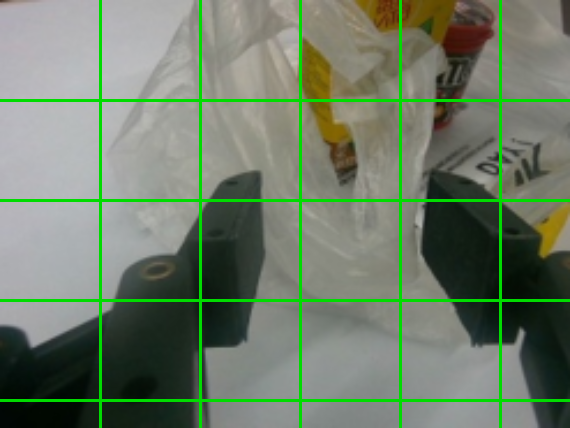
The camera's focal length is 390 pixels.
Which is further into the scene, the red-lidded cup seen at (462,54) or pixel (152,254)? the red-lidded cup seen at (462,54)
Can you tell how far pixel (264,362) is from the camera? about 15.1 cm
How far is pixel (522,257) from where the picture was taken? about 7.3 cm
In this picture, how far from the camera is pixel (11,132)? about 23.9 cm
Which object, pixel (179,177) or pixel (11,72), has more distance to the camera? pixel (11,72)
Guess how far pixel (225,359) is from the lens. about 15.2 cm
